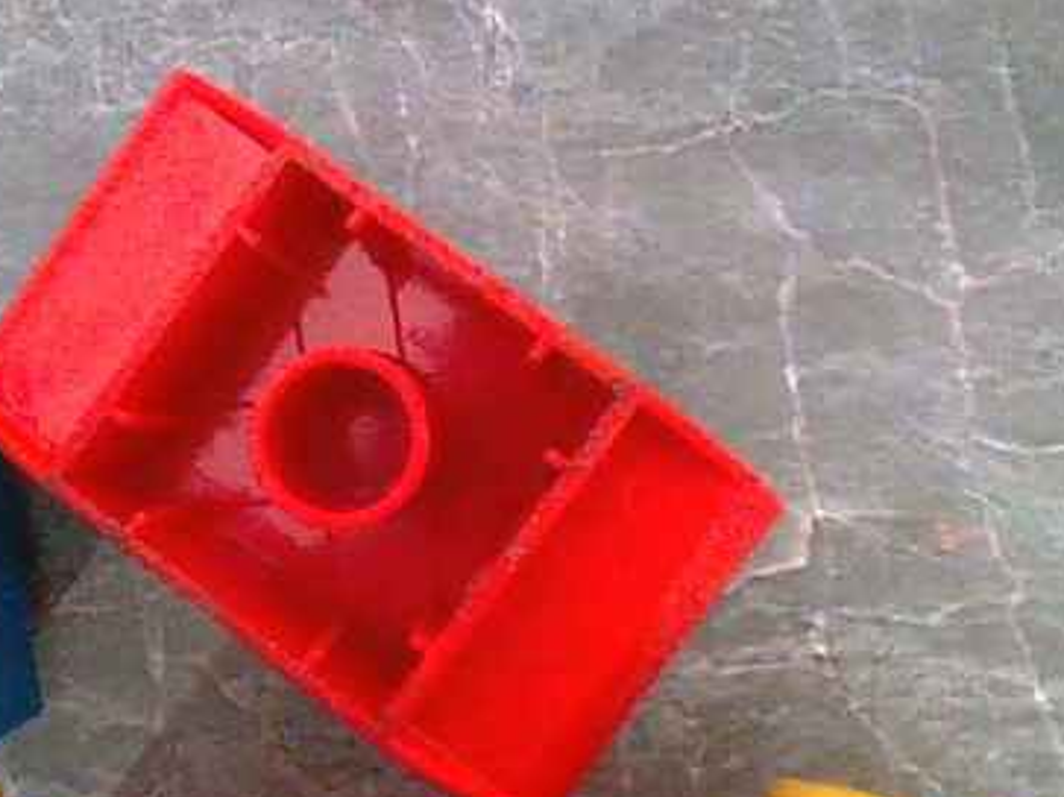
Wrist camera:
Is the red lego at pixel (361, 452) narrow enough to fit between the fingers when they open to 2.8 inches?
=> Yep
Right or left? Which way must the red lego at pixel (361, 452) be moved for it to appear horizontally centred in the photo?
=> Right
